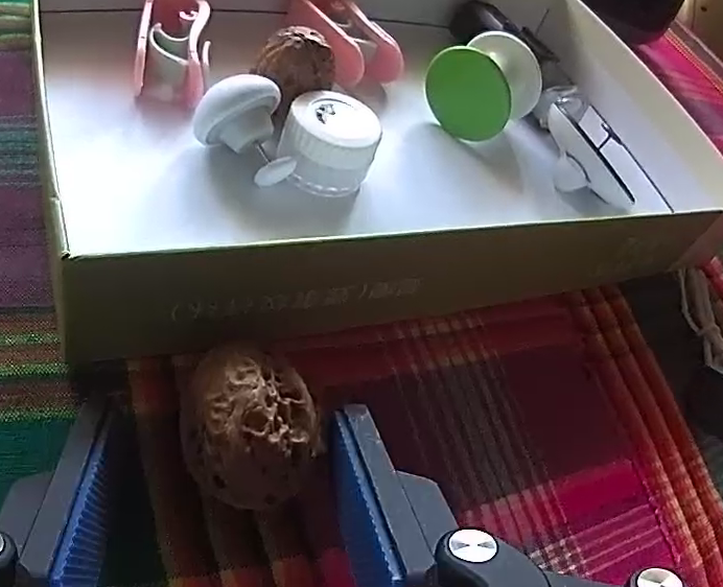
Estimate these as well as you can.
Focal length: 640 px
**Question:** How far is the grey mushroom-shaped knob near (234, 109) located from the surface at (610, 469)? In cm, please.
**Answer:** 13.9 centimeters

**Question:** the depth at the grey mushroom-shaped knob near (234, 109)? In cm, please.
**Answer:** 16.0 centimeters

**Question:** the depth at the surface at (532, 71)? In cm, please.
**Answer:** 21.7 centimeters

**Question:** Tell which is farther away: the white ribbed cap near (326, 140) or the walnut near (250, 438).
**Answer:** The white ribbed cap

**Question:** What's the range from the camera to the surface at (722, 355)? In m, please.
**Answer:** 0.205 meters

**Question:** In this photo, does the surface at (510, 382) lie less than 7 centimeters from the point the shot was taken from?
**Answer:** No

